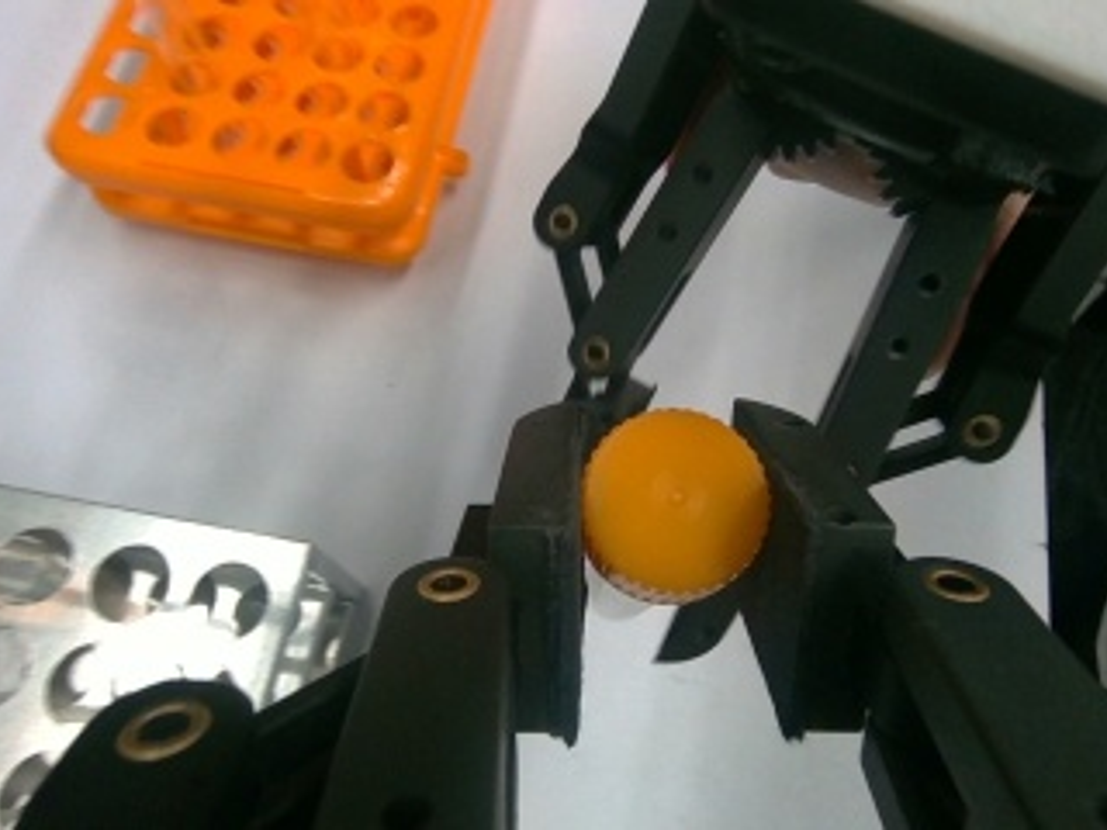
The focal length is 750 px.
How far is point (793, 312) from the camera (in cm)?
31.0
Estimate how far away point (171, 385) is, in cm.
27.2
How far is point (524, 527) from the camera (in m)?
0.075
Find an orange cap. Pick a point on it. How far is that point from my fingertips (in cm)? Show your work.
Where the fingertips would meet: at (652, 465), depth: about 11.4 cm
Orange cap: at (676, 496), depth: about 8.3 cm
Ahead = object depth - fingertip depth = 8.3 - 11.4 = -3.1 cm
Right of the fingertips: about 0.0 cm
Down from the fingertips: about 0.1 cm
Total distance = sqrt(ahead^2 + right^2 + down^2) = sqrt((-3.1)^2 + 0.0^2 + 0.1^2) = 3.1 cm
